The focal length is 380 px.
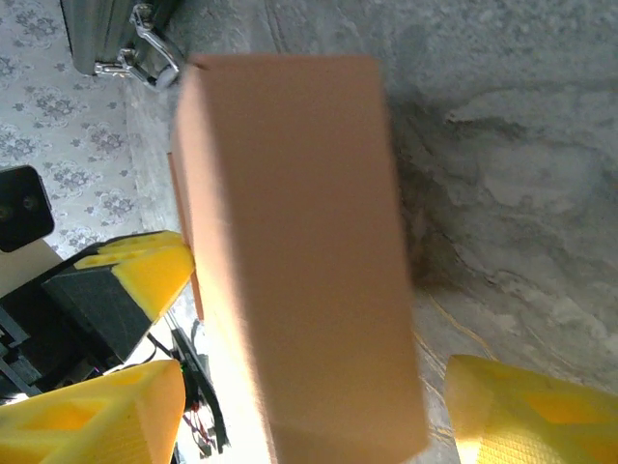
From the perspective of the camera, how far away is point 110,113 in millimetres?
636

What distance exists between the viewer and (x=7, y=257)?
20.3 centimetres

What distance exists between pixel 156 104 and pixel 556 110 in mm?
396

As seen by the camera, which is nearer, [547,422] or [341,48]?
[547,422]

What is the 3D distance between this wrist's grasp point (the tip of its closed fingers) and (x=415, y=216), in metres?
0.056

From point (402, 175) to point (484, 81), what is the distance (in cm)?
3.6

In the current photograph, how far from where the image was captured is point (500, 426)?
68mm

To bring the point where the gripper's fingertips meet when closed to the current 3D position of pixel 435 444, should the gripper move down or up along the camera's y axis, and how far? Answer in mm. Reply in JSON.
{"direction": "down", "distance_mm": 37}

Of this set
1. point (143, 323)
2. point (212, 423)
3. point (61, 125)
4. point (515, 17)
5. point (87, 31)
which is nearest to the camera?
point (515, 17)

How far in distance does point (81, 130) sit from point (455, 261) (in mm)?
689

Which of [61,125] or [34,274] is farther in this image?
[61,125]

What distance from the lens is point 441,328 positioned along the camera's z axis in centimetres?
11.6

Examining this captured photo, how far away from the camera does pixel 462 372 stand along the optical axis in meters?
0.084

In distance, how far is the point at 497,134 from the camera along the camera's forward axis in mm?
90

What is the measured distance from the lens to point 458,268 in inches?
4.21

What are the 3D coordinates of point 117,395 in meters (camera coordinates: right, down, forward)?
(-0.037, 0.031, 0.072)

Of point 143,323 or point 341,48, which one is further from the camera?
point 143,323

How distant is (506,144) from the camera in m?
0.088

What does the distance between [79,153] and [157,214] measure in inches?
9.24

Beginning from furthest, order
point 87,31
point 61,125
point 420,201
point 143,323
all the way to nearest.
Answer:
1. point 61,125
2. point 87,31
3. point 143,323
4. point 420,201

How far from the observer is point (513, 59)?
0.273 feet

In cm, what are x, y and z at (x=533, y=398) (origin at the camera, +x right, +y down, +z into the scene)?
(4.2, 3.1, 7.1)

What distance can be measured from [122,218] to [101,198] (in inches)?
1.93

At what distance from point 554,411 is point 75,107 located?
0.729 meters

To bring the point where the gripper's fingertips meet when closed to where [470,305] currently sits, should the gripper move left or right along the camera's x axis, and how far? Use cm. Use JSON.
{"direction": "right", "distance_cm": 4.4}

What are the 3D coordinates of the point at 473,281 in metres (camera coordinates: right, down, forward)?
(0.045, 0.014, 0.103)

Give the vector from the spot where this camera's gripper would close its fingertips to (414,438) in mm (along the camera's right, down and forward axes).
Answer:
(28, 21, 9)
